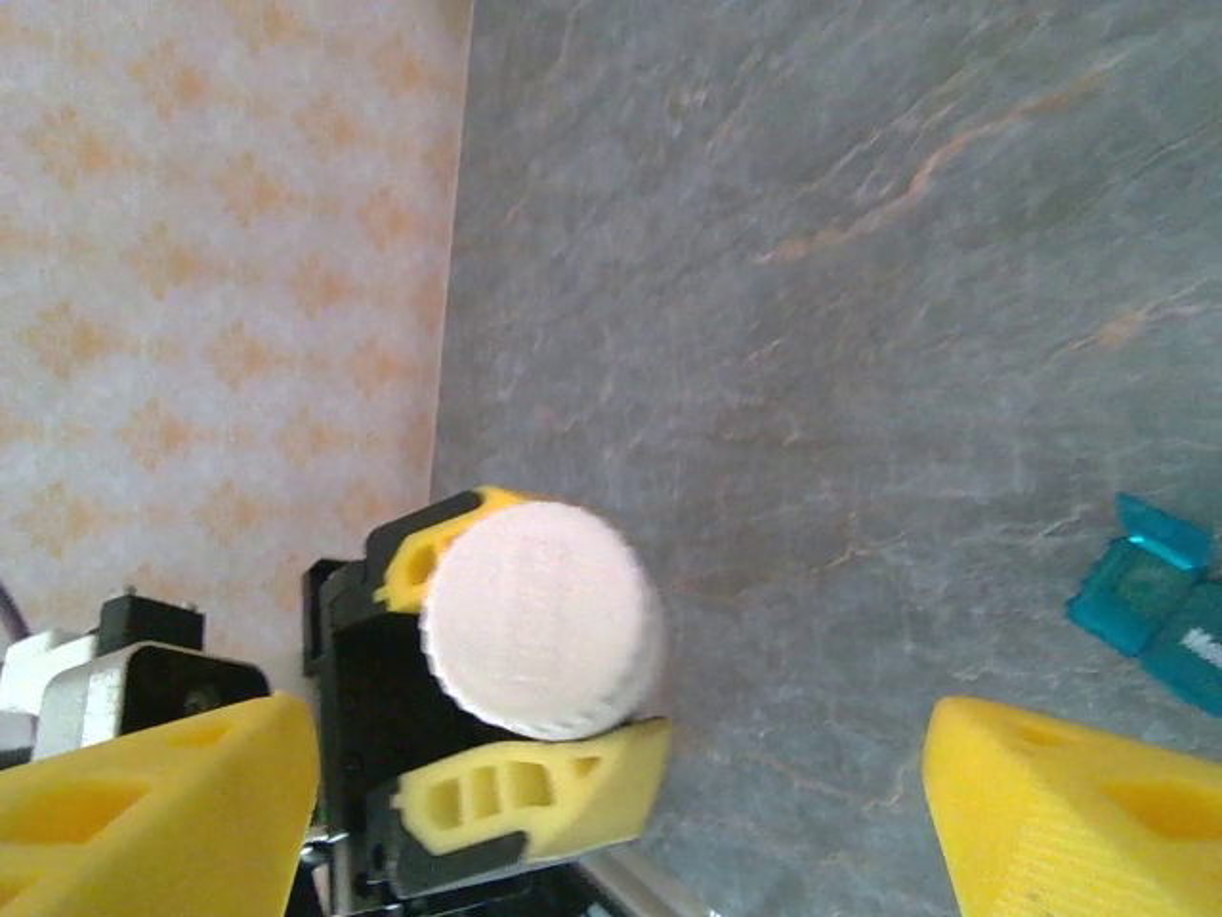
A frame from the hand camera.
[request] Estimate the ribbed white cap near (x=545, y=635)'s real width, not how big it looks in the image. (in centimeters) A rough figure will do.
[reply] Around 4 cm across.
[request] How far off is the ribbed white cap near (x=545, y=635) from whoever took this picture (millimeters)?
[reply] About 132 mm from the camera.
